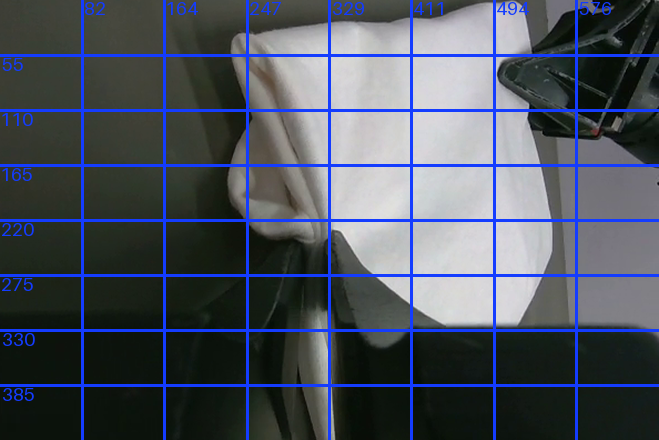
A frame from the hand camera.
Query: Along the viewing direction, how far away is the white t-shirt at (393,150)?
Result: 179 millimeters.
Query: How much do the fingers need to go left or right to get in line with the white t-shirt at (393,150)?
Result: 33 millimeters to the right.
